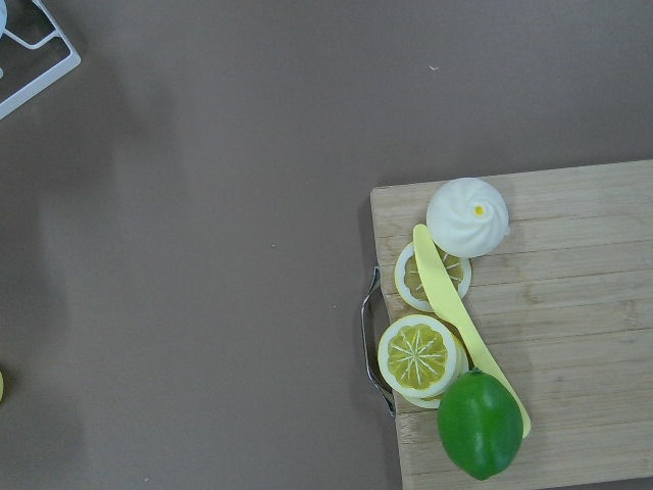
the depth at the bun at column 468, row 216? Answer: 33.4 centimeters.
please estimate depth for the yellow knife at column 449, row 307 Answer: 35.5 centimeters.
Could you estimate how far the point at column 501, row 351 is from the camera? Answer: 36.1 centimeters.
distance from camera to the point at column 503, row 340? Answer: 36.2 centimeters.
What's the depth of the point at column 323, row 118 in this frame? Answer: 39.8 centimeters.
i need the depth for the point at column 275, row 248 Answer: 38.5 centimeters.
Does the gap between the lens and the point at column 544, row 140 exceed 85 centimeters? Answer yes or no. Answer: No.
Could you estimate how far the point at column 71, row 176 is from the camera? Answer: 39.6 centimeters.
